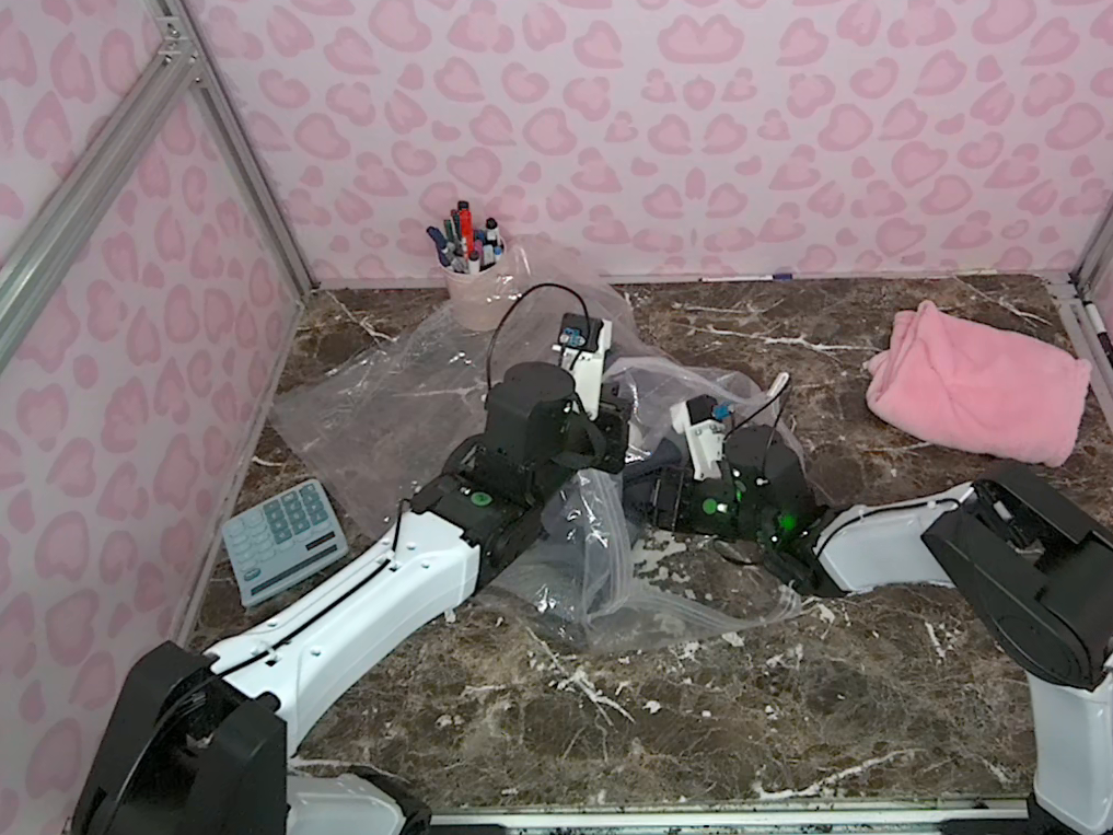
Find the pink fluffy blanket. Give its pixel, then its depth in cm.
(959, 383), 106.2 cm
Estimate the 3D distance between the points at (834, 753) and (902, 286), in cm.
67.9
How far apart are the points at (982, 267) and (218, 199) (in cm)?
109.9
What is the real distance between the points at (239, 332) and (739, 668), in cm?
78.8
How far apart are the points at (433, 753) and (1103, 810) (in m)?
0.597
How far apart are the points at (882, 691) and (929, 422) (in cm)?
33.5
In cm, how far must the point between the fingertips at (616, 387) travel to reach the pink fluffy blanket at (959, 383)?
48.8
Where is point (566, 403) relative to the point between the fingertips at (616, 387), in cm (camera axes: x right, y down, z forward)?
-3.0, 0.3, -20.2
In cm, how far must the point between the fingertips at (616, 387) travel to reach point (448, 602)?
32.0
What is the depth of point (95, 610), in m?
0.834
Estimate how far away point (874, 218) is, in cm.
119.1
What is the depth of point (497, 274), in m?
1.105
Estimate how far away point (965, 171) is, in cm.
112.9
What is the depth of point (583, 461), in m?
0.683
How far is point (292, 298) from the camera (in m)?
1.256
